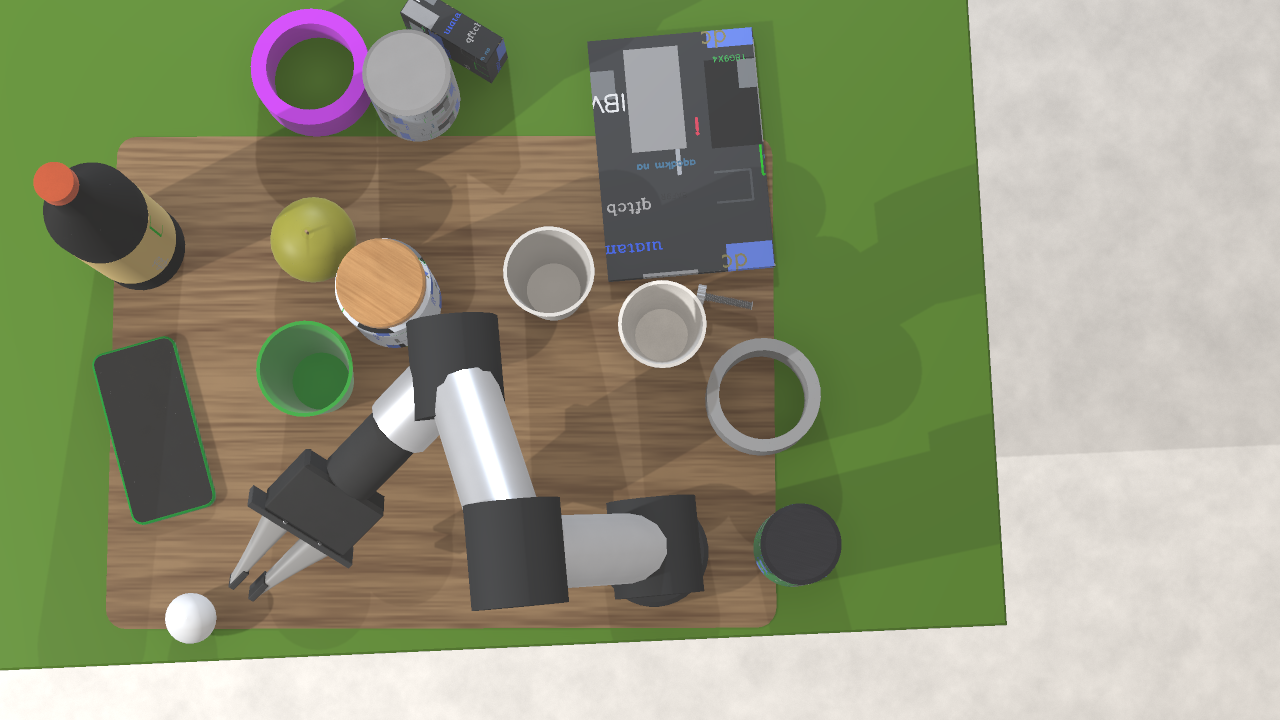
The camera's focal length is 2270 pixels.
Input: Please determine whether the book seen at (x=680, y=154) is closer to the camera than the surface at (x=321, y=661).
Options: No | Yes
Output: Yes
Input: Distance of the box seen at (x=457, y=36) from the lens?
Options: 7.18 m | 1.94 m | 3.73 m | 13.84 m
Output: 1.94 m
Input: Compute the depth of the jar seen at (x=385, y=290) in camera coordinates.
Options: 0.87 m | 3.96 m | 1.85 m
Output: 1.85 m
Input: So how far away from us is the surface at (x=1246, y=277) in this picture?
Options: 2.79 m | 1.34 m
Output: 2.79 m
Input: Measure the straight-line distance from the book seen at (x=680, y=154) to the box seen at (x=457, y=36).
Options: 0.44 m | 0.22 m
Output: 0.22 m
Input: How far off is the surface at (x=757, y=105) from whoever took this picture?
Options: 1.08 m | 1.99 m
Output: 1.99 m
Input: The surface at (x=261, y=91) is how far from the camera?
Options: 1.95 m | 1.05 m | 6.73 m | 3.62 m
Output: 1.95 m
